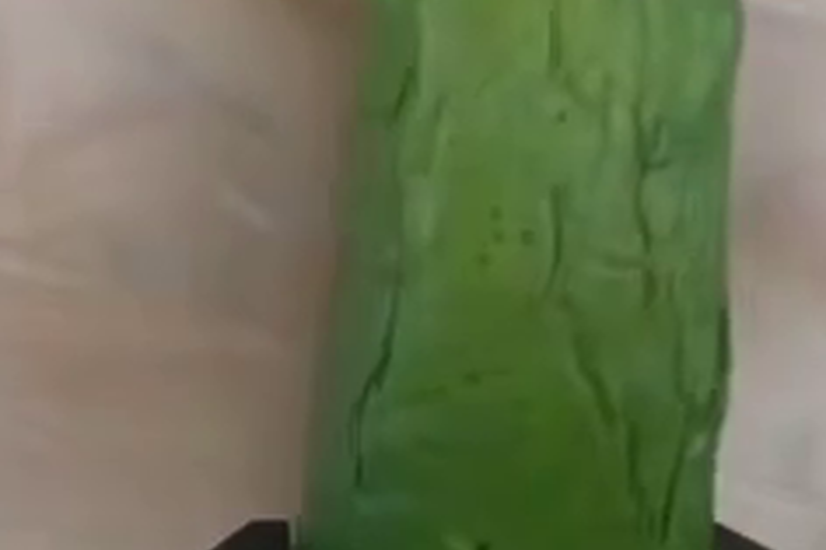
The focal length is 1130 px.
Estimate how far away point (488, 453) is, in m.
0.081
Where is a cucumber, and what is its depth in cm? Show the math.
Position in the image: (509, 506)
Edge pixels: (330, 345), (724, 385)
Size in pixels = √((724 − 330)² + (385 − 345)²) = 396 px
Physical size ≈ 2.9 cm
Distance = focal length × physical size / size in pixels = 1130 × 2.9 / 396 = 8.3 cm
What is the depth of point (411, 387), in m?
0.080
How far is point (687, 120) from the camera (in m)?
0.077
